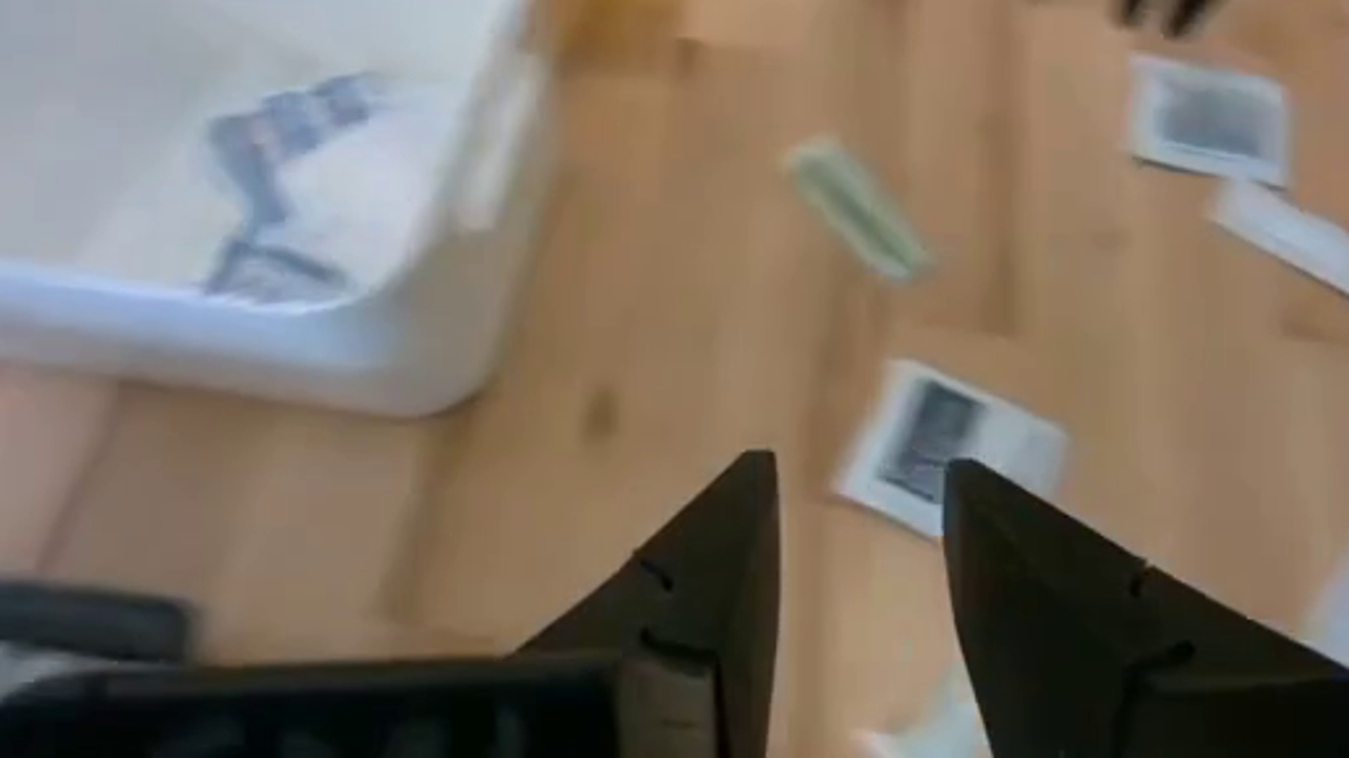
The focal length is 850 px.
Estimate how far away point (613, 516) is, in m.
0.242
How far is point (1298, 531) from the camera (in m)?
0.250
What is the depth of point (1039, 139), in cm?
31.0
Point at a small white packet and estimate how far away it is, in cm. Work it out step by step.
Position in the image: (1209, 113)
Edges: (1132, 106), (1286, 136)
Size in the image = sqrt((1286 - 1132)^2 + (136 - 106)^2) = 157 px
Actual size ≈ 5.9 cm
Distance = focal length * actual size / size in the image = 850 * 5.9 / 157 = 31.9 cm
